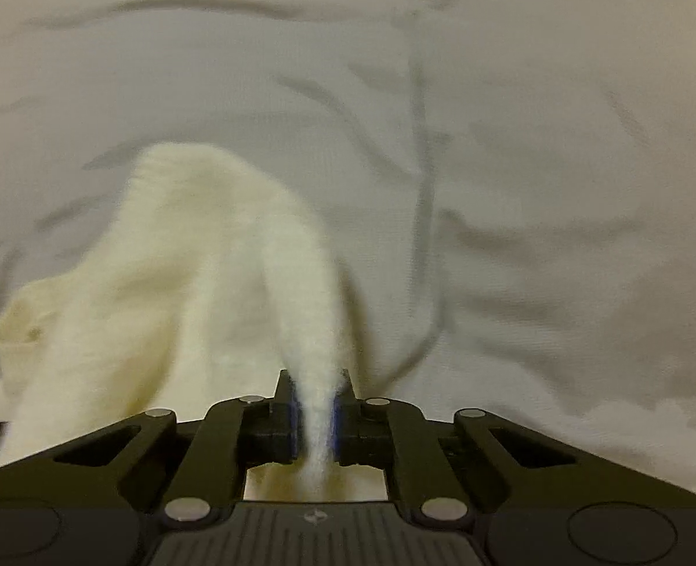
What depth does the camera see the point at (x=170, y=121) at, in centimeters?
22.5 cm
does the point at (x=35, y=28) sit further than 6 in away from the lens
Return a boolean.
true
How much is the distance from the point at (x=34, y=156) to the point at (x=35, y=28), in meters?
0.195 m
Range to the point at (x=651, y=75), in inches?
7.9 in
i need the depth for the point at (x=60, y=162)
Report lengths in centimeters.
23.0 cm
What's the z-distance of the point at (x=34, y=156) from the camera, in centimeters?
23.7 cm
